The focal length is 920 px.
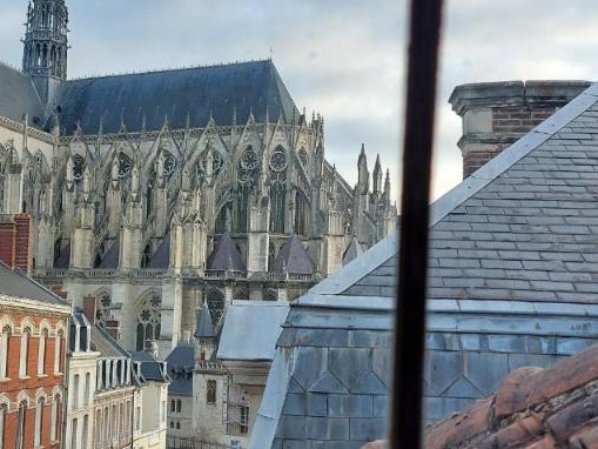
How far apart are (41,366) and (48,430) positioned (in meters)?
1.71

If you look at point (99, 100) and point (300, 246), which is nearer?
point (300, 246)

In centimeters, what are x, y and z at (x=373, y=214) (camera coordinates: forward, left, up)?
(3623, -279, 34)

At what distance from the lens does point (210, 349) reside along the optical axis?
105 feet

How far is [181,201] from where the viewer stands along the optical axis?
122 ft

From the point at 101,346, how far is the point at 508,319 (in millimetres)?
21645

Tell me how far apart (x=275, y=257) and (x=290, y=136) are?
5.68m

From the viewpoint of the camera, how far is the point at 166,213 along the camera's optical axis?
3820 cm

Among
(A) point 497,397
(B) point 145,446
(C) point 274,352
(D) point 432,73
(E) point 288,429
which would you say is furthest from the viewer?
(B) point 145,446

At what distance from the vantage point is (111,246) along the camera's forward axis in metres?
37.0

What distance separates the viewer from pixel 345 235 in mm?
37305

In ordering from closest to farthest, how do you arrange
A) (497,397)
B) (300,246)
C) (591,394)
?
(591,394) → (497,397) → (300,246)

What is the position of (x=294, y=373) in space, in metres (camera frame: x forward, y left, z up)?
(4.77, 0.03, -0.77)

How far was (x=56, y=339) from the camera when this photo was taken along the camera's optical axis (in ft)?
66.0

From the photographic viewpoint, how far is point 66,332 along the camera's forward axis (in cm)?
2074

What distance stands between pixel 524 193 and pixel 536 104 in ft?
8.85

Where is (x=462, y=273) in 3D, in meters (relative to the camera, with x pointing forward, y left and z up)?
(5.44, -0.93, -0.29)

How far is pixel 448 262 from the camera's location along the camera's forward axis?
218 inches

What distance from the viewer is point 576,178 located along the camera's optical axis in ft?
21.3

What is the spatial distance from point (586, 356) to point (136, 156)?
39.5 metres

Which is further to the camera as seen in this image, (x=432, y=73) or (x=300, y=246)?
(x=300, y=246)

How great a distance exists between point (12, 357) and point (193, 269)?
17752mm
